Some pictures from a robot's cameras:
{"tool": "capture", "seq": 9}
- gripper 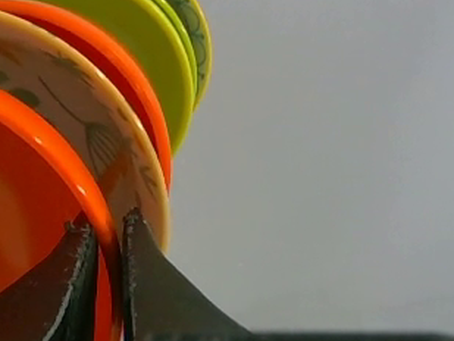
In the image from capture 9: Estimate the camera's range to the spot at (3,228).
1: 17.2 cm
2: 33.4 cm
1: 17.2 cm

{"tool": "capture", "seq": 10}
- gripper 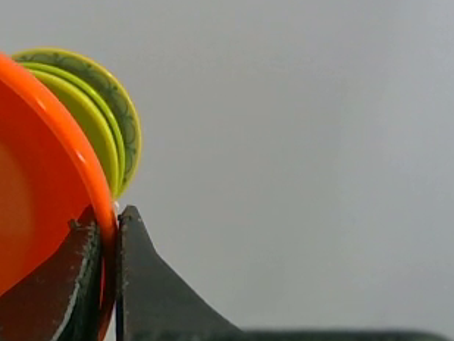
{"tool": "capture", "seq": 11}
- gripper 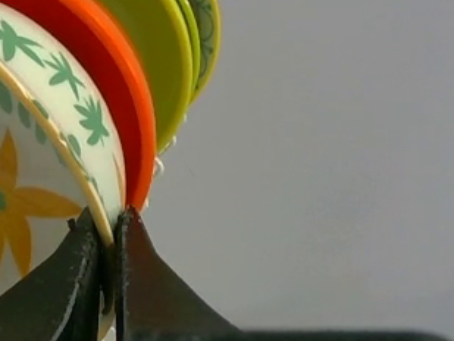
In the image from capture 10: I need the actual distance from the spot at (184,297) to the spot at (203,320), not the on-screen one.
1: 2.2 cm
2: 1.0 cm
2: 1.0 cm

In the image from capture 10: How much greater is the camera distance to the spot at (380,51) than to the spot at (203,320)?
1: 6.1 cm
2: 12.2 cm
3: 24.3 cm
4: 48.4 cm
4: 48.4 cm

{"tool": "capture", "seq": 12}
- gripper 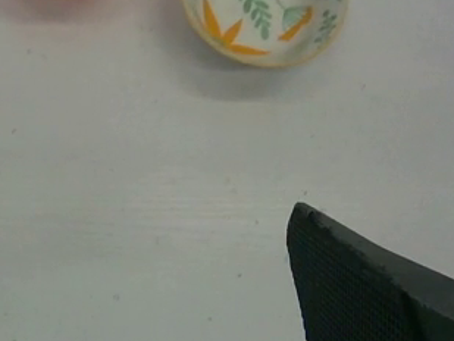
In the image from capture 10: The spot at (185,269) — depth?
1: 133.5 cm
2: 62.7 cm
2: 62.7 cm

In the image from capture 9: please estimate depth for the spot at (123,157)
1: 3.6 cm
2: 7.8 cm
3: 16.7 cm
3: 16.7 cm

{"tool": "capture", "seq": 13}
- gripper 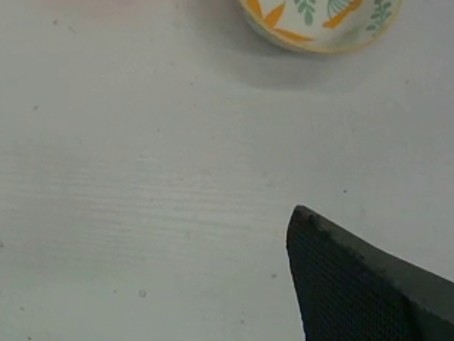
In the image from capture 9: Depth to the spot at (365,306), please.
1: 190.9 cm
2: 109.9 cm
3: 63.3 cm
3: 63.3 cm

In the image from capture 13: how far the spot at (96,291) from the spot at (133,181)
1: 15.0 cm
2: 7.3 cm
2: 7.3 cm

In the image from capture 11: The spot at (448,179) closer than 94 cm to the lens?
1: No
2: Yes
2: Yes

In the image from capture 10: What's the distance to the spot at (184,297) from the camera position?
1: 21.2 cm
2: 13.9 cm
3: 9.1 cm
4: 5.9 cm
3: 9.1 cm

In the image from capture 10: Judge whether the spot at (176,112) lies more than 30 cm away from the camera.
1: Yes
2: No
1: Yes

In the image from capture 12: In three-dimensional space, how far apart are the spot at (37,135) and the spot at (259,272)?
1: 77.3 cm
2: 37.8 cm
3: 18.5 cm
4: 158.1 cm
3: 18.5 cm

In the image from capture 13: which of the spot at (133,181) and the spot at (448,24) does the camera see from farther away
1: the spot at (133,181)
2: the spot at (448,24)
2: the spot at (448,24)

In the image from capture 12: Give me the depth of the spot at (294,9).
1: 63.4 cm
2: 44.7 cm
2: 44.7 cm

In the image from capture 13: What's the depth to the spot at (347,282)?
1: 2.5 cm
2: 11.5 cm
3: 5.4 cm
2: 11.5 cm

